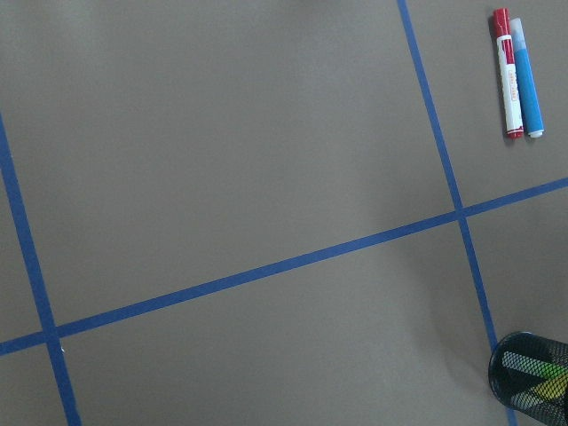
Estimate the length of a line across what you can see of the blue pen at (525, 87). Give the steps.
Real size ~ 13.4 cm
Edges: (511, 20), (536, 137)
Size in pixels = sqrt((536 - 511)**2 + (137 - 20)**2) = 120 px
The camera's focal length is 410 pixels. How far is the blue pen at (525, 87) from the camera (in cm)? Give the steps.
Distance from the camera = focal length * real size / size in pixels = 410 * 13.4 / 120 = 45.8 cm
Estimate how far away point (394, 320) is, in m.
0.408
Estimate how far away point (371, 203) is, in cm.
41.0
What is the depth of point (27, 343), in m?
0.330
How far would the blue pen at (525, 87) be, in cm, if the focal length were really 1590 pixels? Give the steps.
Distance from the camera = focal length * real size / size in pixels = 1590 * 13.4 / 120 = 177.6 cm
